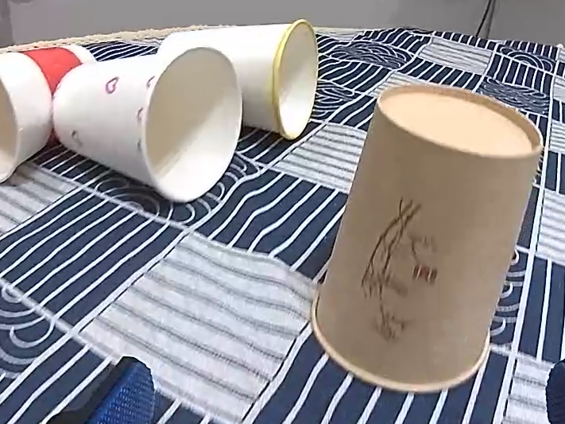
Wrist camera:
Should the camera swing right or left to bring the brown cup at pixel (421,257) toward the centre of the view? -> right
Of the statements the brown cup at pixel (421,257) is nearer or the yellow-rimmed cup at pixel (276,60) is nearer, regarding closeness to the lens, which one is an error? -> the yellow-rimmed cup is nearer
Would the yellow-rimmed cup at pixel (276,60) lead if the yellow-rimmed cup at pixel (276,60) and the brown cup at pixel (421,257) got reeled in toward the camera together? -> no
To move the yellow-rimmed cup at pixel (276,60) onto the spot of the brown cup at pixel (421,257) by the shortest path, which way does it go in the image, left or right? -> right
